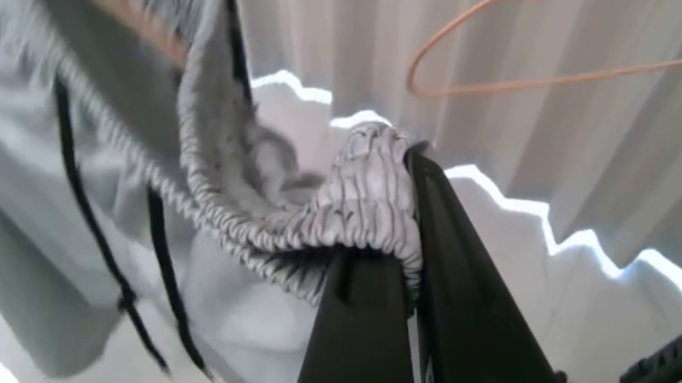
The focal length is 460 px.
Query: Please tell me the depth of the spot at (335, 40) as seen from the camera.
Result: ~1402 millimetres
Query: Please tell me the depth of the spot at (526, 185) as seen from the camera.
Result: ~1322 millimetres
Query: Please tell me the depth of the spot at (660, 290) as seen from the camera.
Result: ~1197 millimetres
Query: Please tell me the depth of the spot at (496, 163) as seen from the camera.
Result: ~1349 millimetres
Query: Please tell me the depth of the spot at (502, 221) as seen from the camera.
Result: ~1339 millimetres
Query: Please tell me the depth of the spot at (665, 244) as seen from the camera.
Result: ~1150 millimetres
